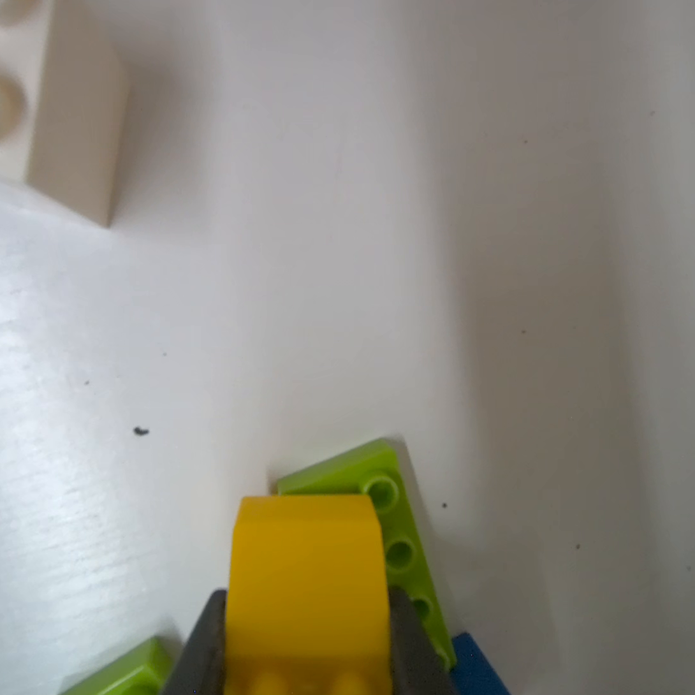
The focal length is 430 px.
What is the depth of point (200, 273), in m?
0.103
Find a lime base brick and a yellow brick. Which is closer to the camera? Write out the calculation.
Lime base brick: at (363, 471), depth ≈ 10.9 cm
Yellow brick: at (307, 609), depth ≈ 8.2 cm
Comparison: 8.2 < 10.9
Answer: yellow brick
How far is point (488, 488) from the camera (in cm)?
12.4
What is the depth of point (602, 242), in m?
0.118
